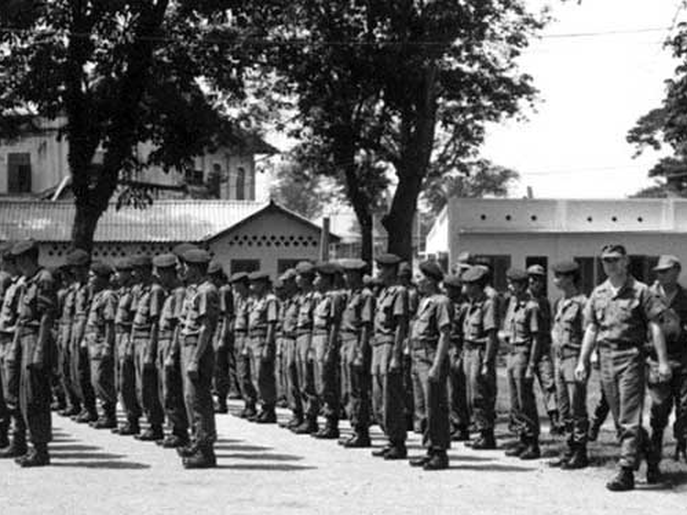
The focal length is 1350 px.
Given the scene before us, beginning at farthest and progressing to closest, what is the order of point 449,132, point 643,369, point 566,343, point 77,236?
point 449,132 > point 77,236 > point 566,343 > point 643,369

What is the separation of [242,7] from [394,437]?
17.8 meters

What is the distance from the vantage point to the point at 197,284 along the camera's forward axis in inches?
489

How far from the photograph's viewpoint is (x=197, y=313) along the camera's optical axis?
1219cm

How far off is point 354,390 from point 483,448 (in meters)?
1.47

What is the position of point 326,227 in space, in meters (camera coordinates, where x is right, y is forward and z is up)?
(-0.36, 28.92, 0.64)

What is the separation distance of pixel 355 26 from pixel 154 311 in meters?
18.8

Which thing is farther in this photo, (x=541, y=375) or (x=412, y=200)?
(x=412, y=200)

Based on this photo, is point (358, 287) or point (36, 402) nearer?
point (36, 402)

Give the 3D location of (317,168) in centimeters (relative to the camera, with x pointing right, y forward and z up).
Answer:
(-69, 3543, 234)

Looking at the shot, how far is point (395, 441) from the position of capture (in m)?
12.8

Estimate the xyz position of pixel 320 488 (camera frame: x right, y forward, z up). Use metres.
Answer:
(-0.19, 10.82, -1.85)

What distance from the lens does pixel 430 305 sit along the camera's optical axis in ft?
40.7

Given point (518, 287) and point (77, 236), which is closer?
point (518, 287)

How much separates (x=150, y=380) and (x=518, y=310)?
12.5ft

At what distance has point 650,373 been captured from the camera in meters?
11.9

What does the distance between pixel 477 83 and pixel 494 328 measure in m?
20.5

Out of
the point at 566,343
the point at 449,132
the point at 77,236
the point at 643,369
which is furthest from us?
the point at 449,132

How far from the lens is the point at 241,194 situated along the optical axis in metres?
69.6

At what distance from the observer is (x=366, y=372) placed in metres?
14.2

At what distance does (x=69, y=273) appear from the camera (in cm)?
1762

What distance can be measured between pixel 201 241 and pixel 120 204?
11.0m

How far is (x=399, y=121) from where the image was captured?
3384cm
